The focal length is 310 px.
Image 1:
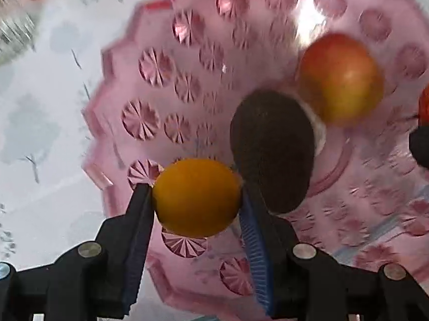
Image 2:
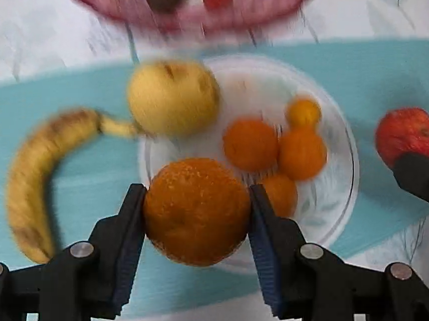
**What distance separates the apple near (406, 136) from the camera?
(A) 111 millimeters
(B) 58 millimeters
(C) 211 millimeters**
(A)

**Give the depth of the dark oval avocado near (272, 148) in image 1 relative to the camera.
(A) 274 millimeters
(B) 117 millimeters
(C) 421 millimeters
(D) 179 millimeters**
(D)

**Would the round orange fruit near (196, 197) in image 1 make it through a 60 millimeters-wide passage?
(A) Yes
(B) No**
(A)

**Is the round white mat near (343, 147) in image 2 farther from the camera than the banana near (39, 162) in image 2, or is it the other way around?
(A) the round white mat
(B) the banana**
(A)

